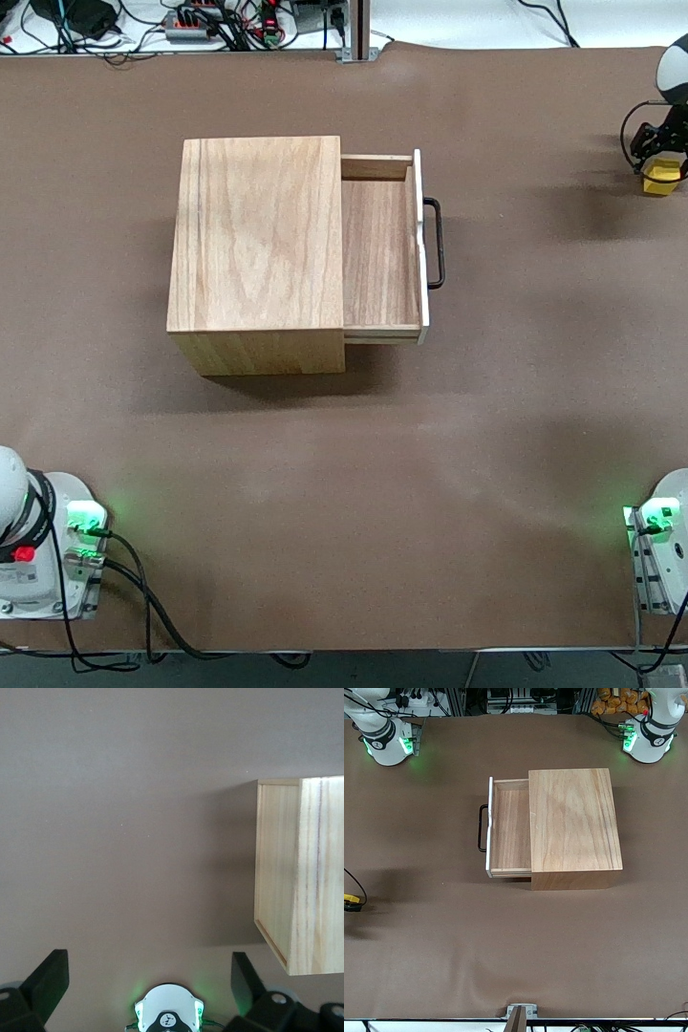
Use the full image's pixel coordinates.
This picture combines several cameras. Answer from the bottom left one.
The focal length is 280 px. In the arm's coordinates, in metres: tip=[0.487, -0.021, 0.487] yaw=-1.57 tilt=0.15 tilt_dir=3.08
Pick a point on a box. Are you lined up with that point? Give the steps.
Box: pixel (337, 874)
Where the gripper would land: (165, 839)
Error right in the picture ≈ 0.283 m
Error up in the picture ≈ -0.029 m
Picture right, in the arm's axes = (cos(yaw), sin(yaw)) = (cos(-1.57), sin(-1.57)) = (0.001, -1.000)
Picture up, in the arm's axes = (-sin(yaw), cos(yaw)) = (1.000, 0.001)
Move = error right * picture right + error up * picture up = 0.283 * (0.001, -1.000) + (-0.029) * (1.000, 0.001) = (-0.029, -0.283) m
Target = tip + move = (0.487, -0.021) + (-0.029, -0.283) = (0.458, -0.304) m
Length of the move = sqrt((-0.029)^2 + (-0.283)^2) = 0.284 m
Lined up (within 0.02 m)? 0.284 >= 0.02, so no
